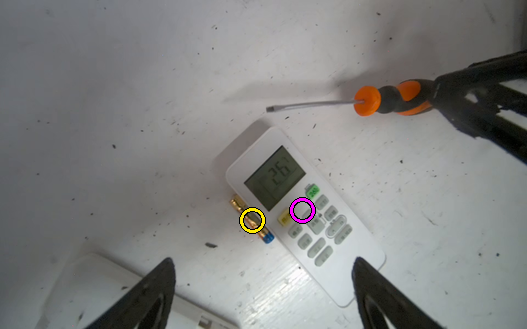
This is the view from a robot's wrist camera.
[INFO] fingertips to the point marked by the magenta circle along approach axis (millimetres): 44
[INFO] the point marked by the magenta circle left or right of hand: right
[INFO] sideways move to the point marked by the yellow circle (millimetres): left 6
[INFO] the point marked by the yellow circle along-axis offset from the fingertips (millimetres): 44
